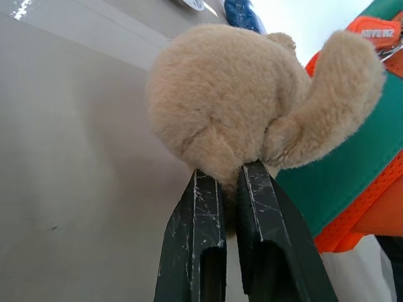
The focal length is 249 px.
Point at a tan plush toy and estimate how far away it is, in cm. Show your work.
Position in the image: (252, 107)
Edges: (147, 105), (367, 115)
Apparent span = sqrt((367 - 147)^2 + (115 - 105)^2) = 220 px
True span: about 7.1 cm
Depth = focal length * true span / apparent span = 249 * 7.1 / 220 = 8.0 cm
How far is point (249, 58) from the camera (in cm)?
8.0
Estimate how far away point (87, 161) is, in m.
0.115
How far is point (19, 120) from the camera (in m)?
0.102
